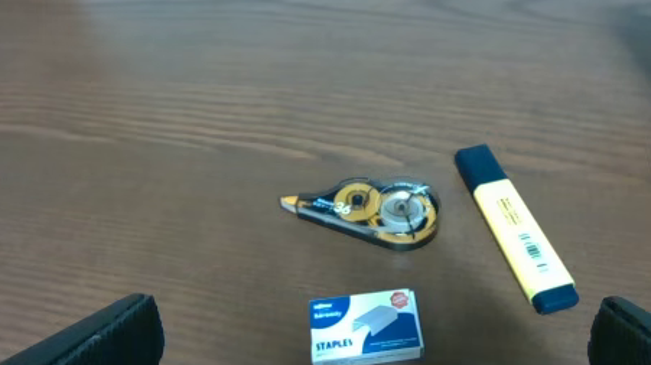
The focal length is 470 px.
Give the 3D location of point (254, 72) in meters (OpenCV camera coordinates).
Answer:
(-0.061, -0.097, 0.418)

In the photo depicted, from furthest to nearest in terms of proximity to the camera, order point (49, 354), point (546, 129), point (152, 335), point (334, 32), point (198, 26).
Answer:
point (198, 26) > point (334, 32) > point (546, 129) > point (152, 335) > point (49, 354)

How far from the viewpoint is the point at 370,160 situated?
32.6cm

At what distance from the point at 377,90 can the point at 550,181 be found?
156mm

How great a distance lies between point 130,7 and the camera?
1.738 ft

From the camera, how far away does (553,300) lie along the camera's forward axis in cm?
22.8

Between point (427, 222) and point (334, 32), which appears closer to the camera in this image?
point (427, 222)

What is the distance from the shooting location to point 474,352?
22.7 centimetres

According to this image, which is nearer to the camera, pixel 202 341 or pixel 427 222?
pixel 202 341

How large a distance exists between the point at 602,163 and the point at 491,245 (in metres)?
0.110

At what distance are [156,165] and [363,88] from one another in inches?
6.64

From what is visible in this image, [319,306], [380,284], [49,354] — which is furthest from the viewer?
[380,284]

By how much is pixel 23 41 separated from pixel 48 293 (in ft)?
1.090

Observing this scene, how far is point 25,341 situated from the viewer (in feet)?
0.854

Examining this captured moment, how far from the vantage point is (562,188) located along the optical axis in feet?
0.954

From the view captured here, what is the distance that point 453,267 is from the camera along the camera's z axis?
260mm

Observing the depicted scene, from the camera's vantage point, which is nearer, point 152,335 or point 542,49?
point 152,335

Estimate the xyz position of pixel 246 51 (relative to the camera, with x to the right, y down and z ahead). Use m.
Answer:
(-0.074, -0.124, 0.445)

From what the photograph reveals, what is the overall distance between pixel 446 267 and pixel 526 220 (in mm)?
53

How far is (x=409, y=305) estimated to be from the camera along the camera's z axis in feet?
0.760

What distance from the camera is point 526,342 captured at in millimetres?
227

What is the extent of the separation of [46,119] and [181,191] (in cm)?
15.7

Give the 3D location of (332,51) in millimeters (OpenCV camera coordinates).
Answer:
(8, -122, 432)
